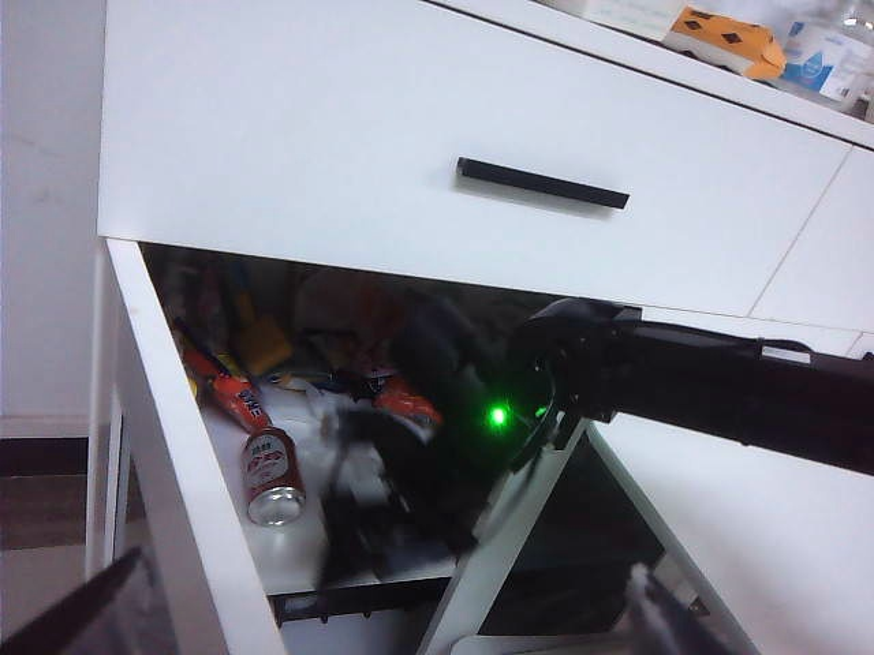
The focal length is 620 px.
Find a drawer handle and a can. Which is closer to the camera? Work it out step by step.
Drawer handle: pixel (474, 169), depth ≈ 43.9 cm
Can: pixel (271, 474), depth ≈ 73.0 cm
Depths: 43.9 < 73.0
Closer: drawer handle
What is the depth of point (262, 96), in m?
0.380
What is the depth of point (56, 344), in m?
1.158
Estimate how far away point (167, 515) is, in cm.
27.3
